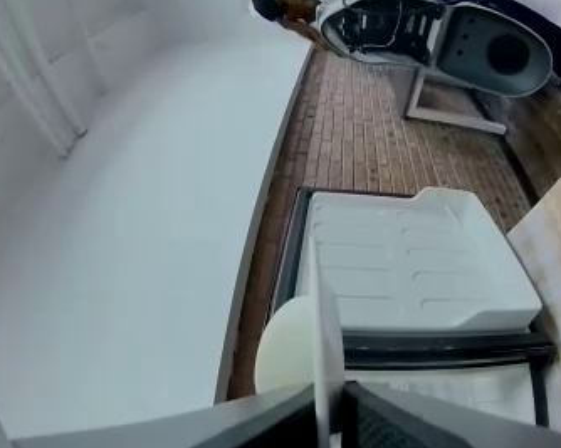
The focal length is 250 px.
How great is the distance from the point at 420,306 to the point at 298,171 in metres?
0.95

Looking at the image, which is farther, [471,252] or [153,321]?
[153,321]

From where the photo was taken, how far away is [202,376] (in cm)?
59.8

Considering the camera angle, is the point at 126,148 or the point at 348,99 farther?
the point at 348,99

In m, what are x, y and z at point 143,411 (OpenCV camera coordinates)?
(-0.396, 0.484, 0.553)

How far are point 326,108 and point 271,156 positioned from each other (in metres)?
0.70

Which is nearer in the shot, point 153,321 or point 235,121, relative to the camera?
point 153,321

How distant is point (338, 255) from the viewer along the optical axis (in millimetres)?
444

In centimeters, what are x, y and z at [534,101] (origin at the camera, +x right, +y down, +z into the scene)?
(143.0, -80.8, 98.8)

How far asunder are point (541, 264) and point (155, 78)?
2.45 m

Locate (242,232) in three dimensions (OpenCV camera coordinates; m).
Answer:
(-0.127, 0.027, 0.861)

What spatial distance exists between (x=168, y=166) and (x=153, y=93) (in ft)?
3.04

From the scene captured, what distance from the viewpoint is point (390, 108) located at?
1.54m

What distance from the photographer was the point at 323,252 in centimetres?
45.1

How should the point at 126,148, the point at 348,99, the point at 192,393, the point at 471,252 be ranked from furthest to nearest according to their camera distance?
the point at 348,99, the point at 126,148, the point at 192,393, the point at 471,252

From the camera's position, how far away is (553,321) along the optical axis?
26.0cm

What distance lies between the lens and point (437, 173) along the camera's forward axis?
114.7cm

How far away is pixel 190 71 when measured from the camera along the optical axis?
71.74 inches

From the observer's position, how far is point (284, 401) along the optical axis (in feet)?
0.26

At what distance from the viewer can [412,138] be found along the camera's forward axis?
1329 mm

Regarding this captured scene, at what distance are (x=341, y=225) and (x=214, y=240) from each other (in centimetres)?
49.5

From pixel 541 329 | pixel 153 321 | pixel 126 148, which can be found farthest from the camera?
pixel 126 148

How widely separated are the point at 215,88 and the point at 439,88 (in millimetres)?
1614
